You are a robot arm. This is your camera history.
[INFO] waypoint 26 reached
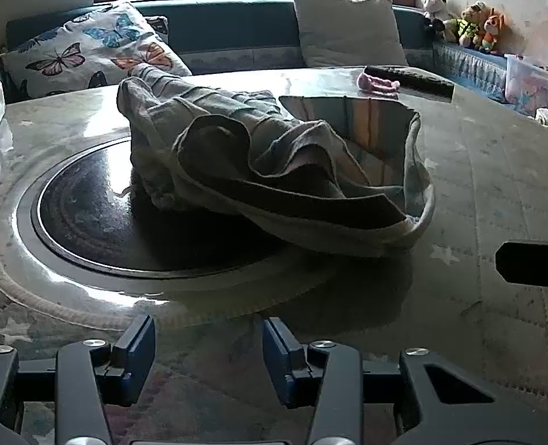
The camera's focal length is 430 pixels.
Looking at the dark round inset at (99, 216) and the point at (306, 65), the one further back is the point at (306, 65).
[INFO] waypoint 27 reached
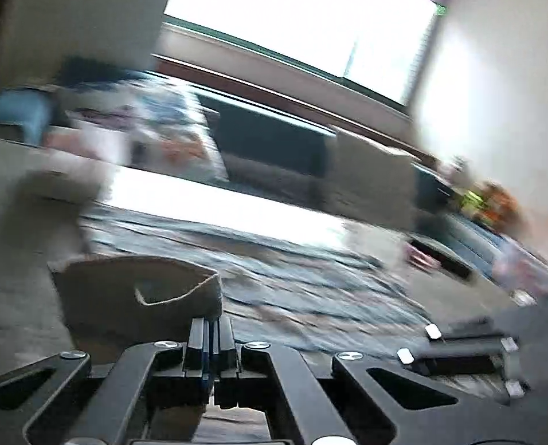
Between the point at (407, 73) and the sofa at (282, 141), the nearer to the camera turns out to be the sofa at (282, 141).
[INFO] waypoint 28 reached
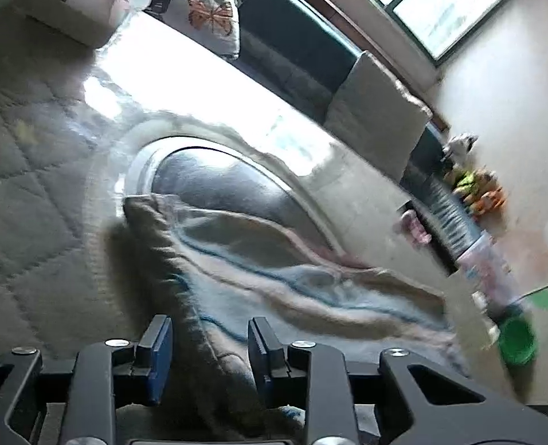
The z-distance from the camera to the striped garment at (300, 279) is 337 mm.
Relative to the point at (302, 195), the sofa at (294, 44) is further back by 1456 mm.
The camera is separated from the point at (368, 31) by 2719 mm.
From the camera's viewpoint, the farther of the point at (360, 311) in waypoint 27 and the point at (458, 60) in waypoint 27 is the point at (458, 60) in waypoint 27.
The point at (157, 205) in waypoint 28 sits 263 mm from the camera.
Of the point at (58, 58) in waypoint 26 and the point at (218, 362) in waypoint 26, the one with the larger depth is the point at (58, 58) in waypoint 26.
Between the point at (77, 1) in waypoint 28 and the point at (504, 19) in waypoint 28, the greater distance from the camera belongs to the point at (504, 19) in waypoint 28.
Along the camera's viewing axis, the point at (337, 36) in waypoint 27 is 2974 mm out.
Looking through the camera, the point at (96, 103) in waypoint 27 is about 1527 mm away.
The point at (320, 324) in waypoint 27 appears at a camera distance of 429 mm.
